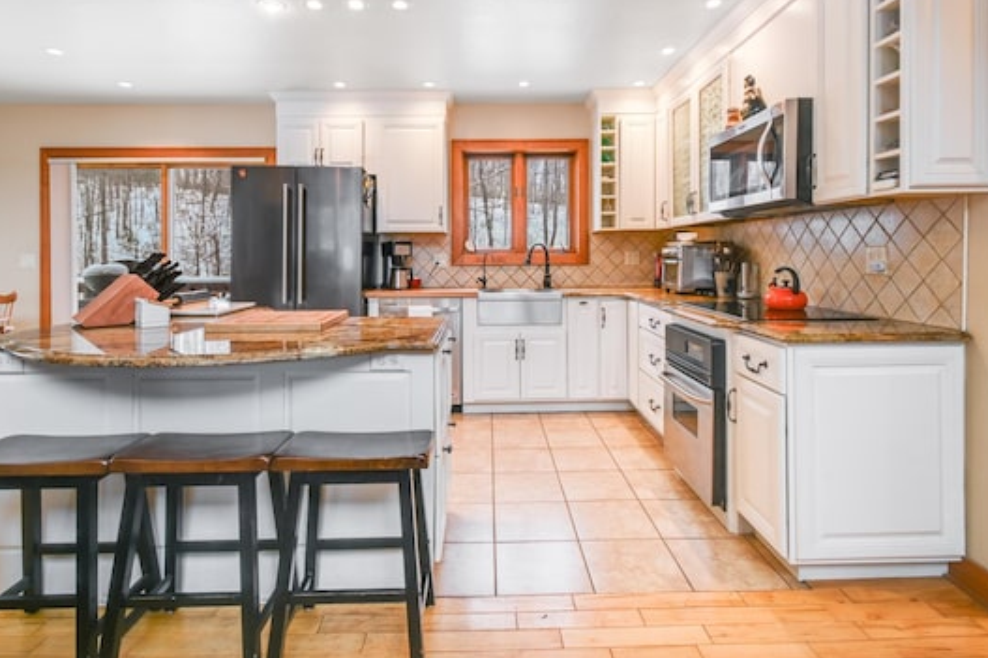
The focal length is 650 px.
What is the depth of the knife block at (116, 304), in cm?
246.5
